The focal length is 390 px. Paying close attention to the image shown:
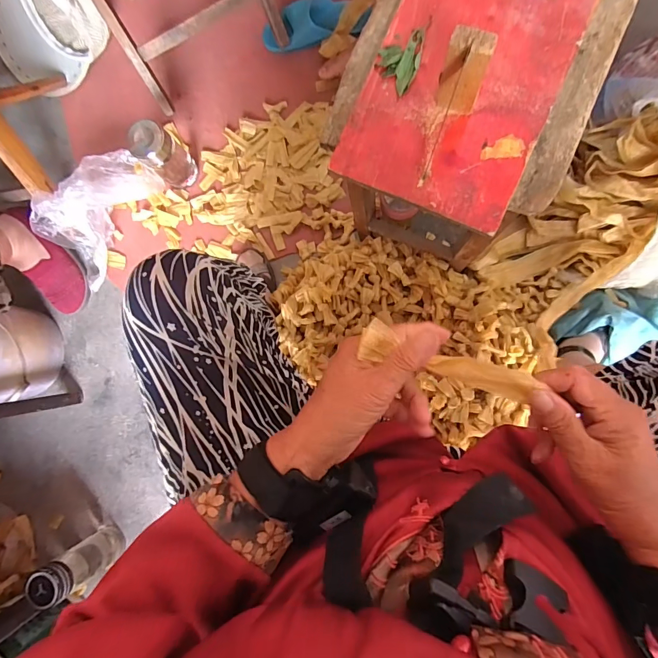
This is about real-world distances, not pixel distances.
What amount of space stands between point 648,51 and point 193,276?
2.661ft

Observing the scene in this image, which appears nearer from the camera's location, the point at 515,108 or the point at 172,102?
the point at 515,108

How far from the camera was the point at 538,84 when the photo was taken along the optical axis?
1.149 feet

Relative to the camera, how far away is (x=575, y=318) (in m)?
0.674

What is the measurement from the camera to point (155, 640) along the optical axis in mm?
213

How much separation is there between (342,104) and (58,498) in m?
0.962

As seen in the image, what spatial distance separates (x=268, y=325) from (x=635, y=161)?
63.6 centimetres

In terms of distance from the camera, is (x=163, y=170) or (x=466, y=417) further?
(x=163, y=170)

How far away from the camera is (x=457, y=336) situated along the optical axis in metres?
0.658

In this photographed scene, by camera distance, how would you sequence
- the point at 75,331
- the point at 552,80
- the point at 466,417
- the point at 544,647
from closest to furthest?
1. the point at 544,647
2. the point at 552,80
3. the point at 466,417
4. the point at 75,331

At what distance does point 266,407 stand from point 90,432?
674 millimetres

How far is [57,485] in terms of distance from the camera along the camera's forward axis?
85.6cm

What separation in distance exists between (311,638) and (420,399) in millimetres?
167

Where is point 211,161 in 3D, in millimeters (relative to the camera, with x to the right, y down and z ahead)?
(-255, -364, 851)

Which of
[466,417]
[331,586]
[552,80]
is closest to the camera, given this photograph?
[331,586]

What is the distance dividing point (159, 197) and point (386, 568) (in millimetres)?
851

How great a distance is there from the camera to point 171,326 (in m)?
0.345

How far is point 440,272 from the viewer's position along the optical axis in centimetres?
69.6

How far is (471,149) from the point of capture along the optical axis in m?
0.357

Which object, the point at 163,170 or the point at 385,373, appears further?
the point at 163,170

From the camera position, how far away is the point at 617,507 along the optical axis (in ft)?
0.853

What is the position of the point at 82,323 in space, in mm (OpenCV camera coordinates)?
(-547, -12, 867)

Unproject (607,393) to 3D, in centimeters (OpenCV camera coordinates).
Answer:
(19.1, 4.4, 26.8)
